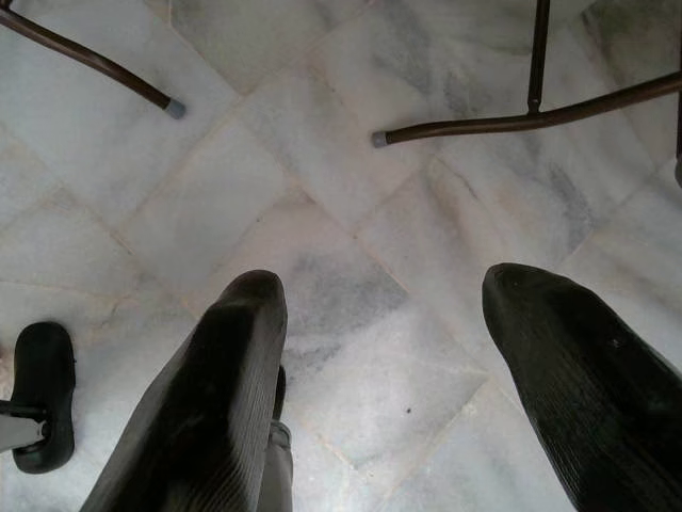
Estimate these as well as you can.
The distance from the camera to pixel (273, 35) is 707 mm.
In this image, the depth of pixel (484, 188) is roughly 725 mm.
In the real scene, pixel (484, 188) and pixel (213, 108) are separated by 463 mm, point to point.
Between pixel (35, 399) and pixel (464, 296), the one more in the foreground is pixel (35, 399).
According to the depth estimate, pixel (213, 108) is 679 mm from the camera.
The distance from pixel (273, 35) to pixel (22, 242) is 499 mm.
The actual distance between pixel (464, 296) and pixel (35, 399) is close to 629 mm.
